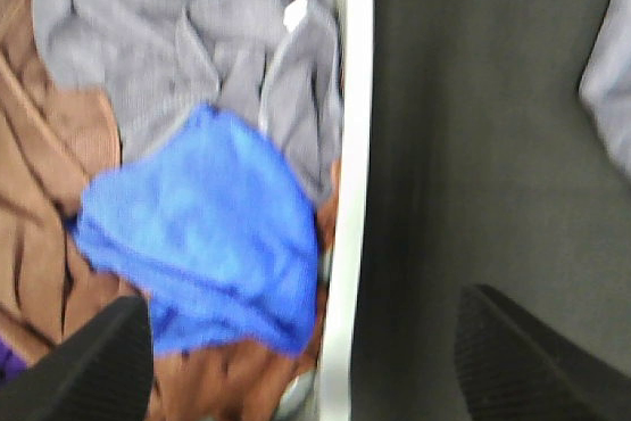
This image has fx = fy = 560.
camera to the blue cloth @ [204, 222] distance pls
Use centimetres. 33.5 centimetres.
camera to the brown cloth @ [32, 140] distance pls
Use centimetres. 34.3 centimetres.
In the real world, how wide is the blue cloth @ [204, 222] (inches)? 4.3 inches.
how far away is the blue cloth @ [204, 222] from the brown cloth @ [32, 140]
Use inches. 4.6 inches.
